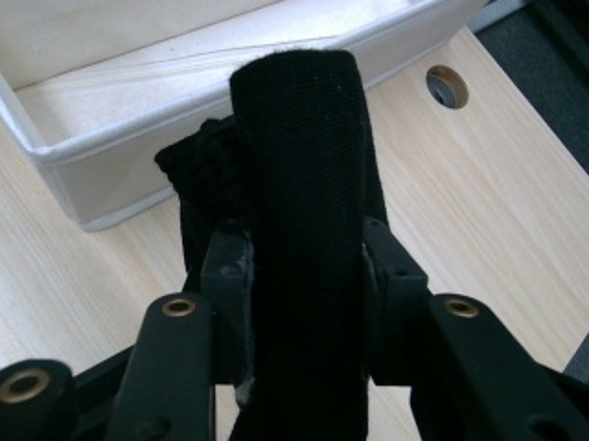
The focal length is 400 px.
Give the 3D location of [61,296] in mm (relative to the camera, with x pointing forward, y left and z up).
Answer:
(226, 138, -45)

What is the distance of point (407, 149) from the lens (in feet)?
1.172

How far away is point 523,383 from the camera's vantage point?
5.6 centimetres

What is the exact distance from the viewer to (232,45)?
309mm

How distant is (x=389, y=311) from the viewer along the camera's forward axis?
78mm

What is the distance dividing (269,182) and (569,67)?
206.6 cm

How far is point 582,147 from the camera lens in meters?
1.586

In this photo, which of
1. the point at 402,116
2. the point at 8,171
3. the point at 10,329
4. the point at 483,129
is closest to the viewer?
the point at 10,329

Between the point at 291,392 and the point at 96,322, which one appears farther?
the point at 96,322

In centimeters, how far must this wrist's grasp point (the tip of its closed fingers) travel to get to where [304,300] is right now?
3.0

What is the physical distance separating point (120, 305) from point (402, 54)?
287mm

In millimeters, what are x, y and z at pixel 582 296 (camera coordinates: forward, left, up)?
(384, -261, -70)

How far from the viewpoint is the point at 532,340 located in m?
0.348

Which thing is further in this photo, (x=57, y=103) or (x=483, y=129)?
(x=483, y=129)

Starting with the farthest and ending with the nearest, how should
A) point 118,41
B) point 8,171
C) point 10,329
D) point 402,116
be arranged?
1. point 402,116
2. point 118,41
3. point 8,171
4. point 10,329

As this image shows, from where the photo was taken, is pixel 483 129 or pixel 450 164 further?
pixel 483 129

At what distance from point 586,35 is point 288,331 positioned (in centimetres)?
228.8

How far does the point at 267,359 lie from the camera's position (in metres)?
0.086

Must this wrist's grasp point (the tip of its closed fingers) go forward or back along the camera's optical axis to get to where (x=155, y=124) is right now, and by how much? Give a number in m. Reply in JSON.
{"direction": "forward", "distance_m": 0.060}

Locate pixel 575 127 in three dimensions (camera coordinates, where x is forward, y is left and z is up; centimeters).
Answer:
(160.5, -106.5, 35.5)

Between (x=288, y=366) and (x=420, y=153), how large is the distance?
311mm

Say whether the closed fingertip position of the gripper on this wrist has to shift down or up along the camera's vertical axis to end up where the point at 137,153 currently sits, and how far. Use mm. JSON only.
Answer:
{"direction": "up", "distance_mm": 39}

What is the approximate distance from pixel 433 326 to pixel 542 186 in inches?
15.92

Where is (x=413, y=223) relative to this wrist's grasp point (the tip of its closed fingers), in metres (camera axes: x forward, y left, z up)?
(0.224, -0.097, 0.004)

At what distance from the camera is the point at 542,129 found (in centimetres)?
43.5

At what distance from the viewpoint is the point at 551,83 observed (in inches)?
64.23

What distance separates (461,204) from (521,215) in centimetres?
6.9
